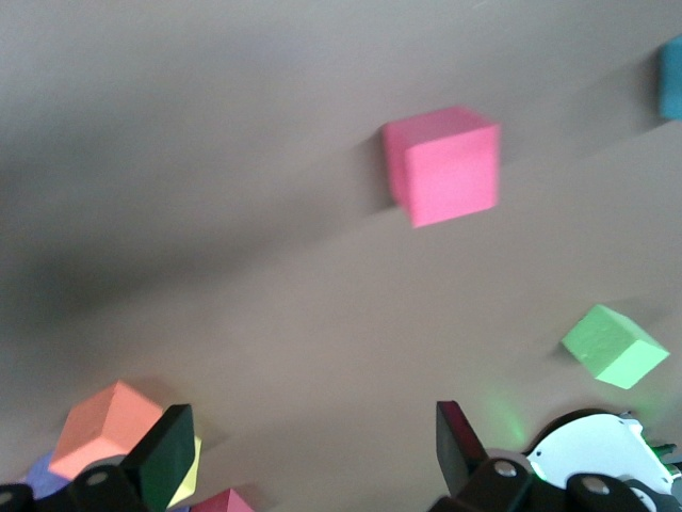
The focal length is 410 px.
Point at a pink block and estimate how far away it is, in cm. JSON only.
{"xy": [441, 152], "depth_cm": 26.2}
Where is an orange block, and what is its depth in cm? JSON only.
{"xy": [110, 421], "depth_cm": 36.0}
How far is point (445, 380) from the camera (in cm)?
48.1
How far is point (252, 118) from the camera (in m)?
0.287
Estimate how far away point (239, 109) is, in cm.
28.2
